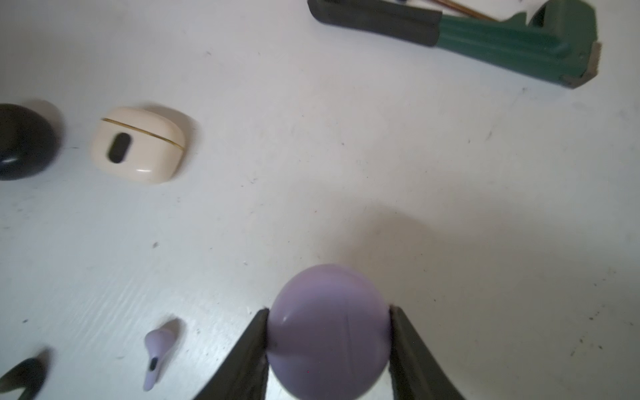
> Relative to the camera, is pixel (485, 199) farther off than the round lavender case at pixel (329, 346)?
Yes.
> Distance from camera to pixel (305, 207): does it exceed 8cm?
Yes.
